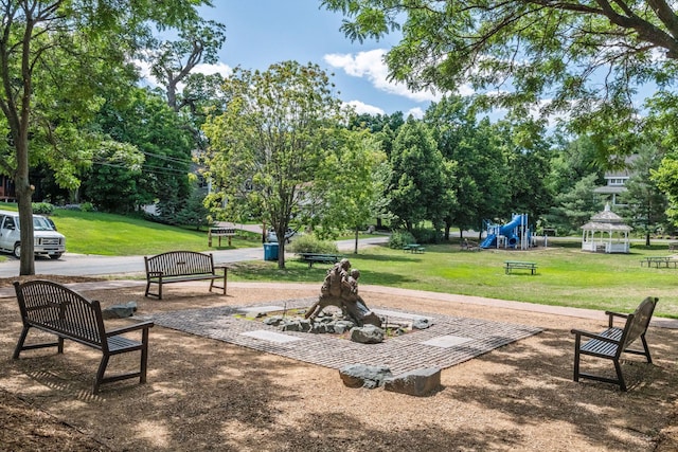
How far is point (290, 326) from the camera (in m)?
9.172
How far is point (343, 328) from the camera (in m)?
9.195
